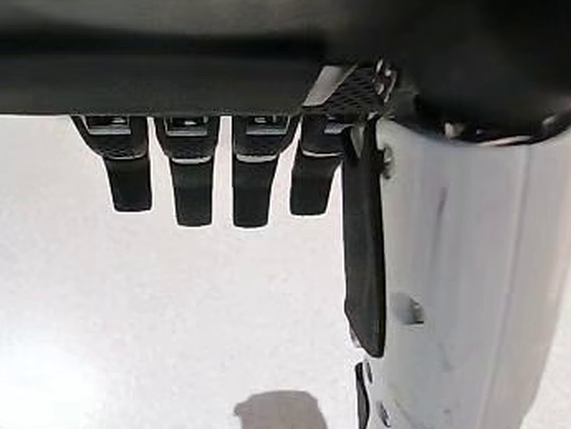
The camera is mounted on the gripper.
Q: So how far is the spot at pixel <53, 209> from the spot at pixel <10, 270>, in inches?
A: Best guess: 3.8 inches.
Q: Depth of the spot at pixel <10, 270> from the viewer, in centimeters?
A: Maybe 61.6 centimeters.
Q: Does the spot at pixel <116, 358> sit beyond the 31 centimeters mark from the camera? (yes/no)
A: Yes
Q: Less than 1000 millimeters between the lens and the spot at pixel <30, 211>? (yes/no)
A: Yes
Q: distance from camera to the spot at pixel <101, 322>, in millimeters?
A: Somewhere near 579 millimeters.
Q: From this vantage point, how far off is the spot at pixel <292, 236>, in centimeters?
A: Approximately 63.5 centimeters.
